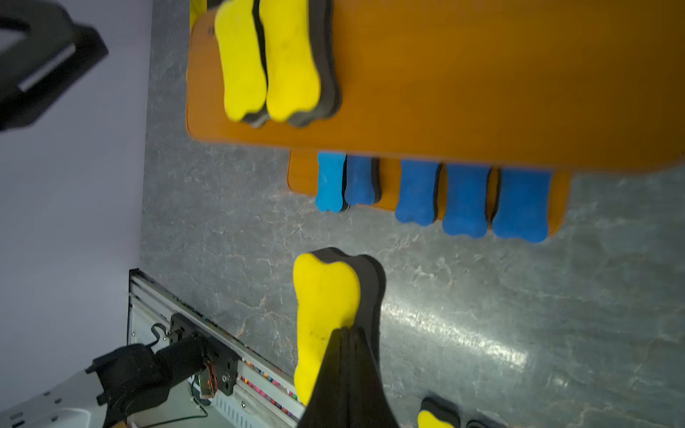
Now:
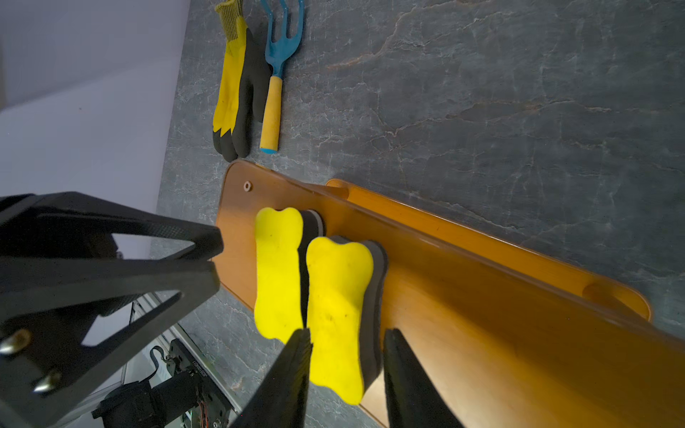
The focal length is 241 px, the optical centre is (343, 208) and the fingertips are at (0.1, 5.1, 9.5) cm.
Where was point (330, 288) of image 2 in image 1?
[282, 19]
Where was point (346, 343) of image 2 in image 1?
[300, 55]
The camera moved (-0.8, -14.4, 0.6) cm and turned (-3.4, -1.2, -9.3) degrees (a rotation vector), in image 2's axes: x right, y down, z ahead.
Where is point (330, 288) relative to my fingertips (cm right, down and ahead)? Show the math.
In image 1: (282, 19)
Lens distortion: small
With the camera's turn undone = (282, 19) rotated by (3.4, 1.2, 9.3) degrees = (318, -12)
Parallax in y = -12 - 288 = -300 px
Pixels from centre = -12 - 208 = -220 px
Depth = (focal length * move down - pixels from centre * move ahead) / parallax = (241 * (-14.4) - (-220) * 0.6) / (-300) = (-3470.4 - (-132)) / (-300) = -3338.4 / (-300) = 11.1 cm
Right of the camera ~ -0.6 cm
Down from the camera ~ 3.4 cm
Offset = (right, down, depth) - fingertips = (-0.6, 3.4, 11.1) - (0.1, 5.1, 9.5) = (-0.7, -1.7, 1.6) cm
Is that point where the fingertips would close? no
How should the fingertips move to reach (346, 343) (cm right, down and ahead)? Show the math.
In image 1: (300, 55)
Lens distortion: small
With the camera's turn undone = (300, 55) rotated by (3.4, 1.2, 9.3) degrees = (331, 30)
Parallax in y = 30 - 343 = -313 px
Pixels from centre = 30 - 208 = -178 px
Depth = (focal length * move down - pixels from centre * move ahead) / parallax = (241 * (-14.4) - (-178) * 0.6) / (-313) = (-3470.4 - (-106.8)) / (-313) = -3363.6 / (-313) = 10.7 cm
Right of the camera ~ 0.1 cm
Down from the camera ~ 5.6 cm
Offset = (right, down, depth) - fingertips = (0.1, 5.6, 10.7) - (0.1, 5.1, 9.5) = (0.0, 0.5, 1.2) cm
Is that point where the fingertips would close? maybe
